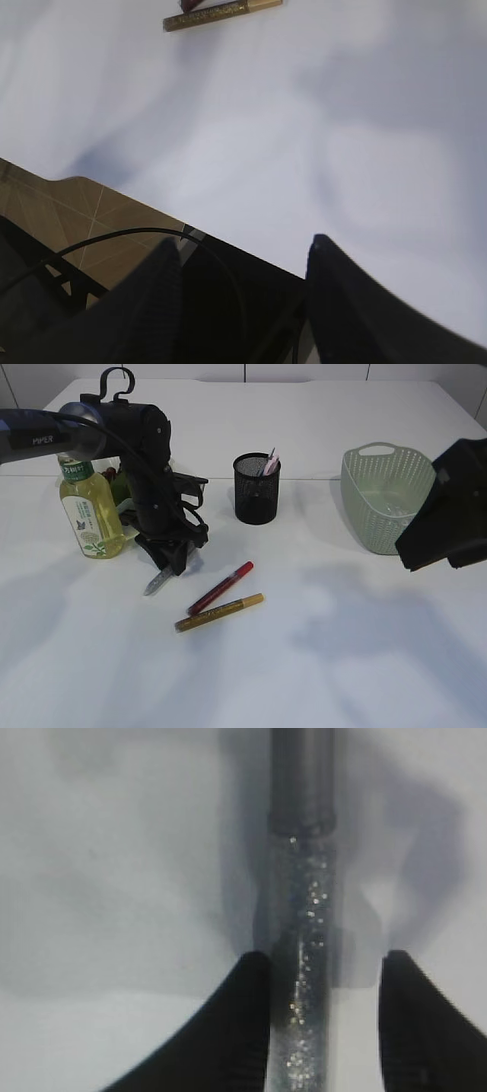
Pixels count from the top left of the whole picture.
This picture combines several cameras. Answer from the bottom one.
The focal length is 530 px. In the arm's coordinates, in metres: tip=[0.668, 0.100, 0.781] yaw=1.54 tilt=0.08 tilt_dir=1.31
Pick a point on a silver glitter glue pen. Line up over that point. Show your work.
Silver glitter glue pen: pixel (302, 878)
Going straight down, the gripper lands at: (326, 1005)
Gap right in the image: about -0.006 m
Gap up in the image: about 0.032 m
Image right, in the arm's axes = (cos(yaw), sin(yaw)) = (cos(1.54), sin(1.54)) = (0.031, 1.000)
Image up, in the arm's axes = (-sin(yaw), cos(yaw)) = (-1.000, 0.031)
Move = gap right * image right + gap up * image up = -0.006 * (0.031, 1.000) + 0.032 * (-1.000, 0.031) = (-0.032, -0.005) m
Target = tip + move = (0.668, 0.100) + (-0.032, -0.005) = (0.636, 0.095) m
Length of the move = sqrt((-0.032)^2 + (-0.005)^2) = 0.032 m
Lined up before the move (within 0.02 m)? 0.032 >= 0.02, so no
